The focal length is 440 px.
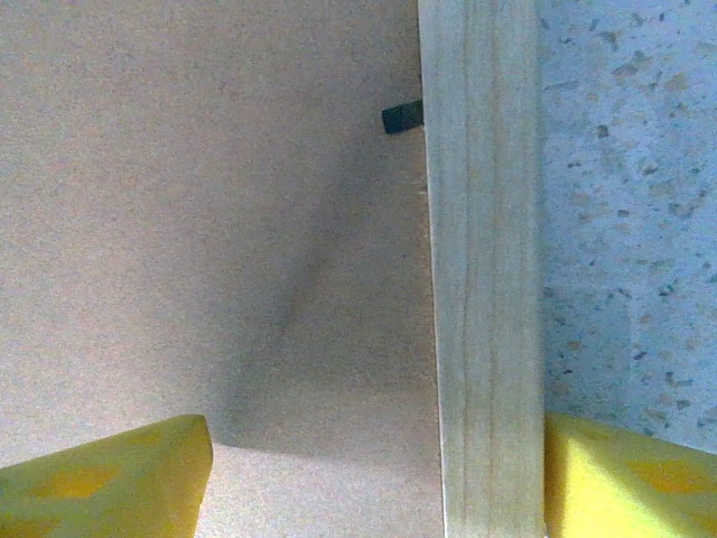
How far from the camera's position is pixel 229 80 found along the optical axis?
0.336ft

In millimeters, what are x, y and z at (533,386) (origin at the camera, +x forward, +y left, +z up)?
(85, -34, -22)

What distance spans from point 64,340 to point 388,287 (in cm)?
9.1

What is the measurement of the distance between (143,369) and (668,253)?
0.13 metres

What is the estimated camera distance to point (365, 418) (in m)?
0.11

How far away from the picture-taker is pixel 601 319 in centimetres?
9.3

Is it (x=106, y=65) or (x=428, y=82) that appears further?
(x=106, y=65)

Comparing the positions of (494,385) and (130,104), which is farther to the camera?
(130,104)

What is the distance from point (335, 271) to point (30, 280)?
86 millimetres

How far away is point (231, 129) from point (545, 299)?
0.268 ft

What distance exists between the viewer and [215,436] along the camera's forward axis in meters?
0.12

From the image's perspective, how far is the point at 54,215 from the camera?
0.12m

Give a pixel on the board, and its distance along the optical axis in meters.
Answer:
(202,224), 0.108 meters

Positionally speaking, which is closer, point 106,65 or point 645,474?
point 645,474

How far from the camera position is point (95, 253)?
11.4 centimetres

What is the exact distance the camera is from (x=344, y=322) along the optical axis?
106mm

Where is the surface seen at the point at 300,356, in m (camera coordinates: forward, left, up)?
(0.108, 0.015, -0.021)

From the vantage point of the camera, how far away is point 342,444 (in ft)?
0.36
